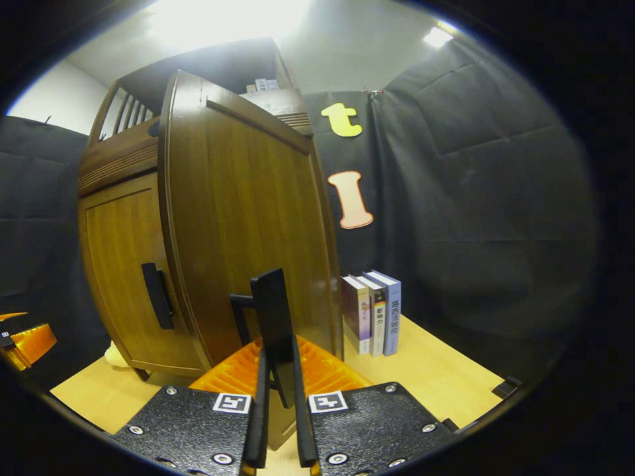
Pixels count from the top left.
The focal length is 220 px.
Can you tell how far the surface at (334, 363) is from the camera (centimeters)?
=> The depth is 9.4 centimeters.
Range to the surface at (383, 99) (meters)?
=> Roughly 0.946 meters from the viewpoint.
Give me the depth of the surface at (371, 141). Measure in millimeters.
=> The camera is 1072 millimeters from the surface at (371, 141).
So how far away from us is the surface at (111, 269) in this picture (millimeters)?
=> The camera is 282 millimeters from the surface at (111, 269).
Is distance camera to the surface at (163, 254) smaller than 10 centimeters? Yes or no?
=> no
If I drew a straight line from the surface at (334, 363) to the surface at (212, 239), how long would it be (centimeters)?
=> I'd say 12.2 centimeters.
